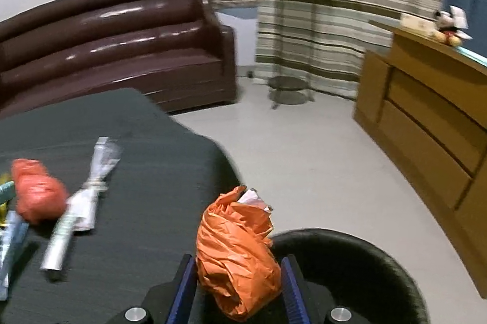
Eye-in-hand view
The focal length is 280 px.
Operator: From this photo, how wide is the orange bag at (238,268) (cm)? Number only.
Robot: 3.0
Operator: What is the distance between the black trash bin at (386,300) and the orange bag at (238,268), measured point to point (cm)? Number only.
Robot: 27.1
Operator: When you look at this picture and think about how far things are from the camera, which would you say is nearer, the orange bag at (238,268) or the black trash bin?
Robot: orange bag
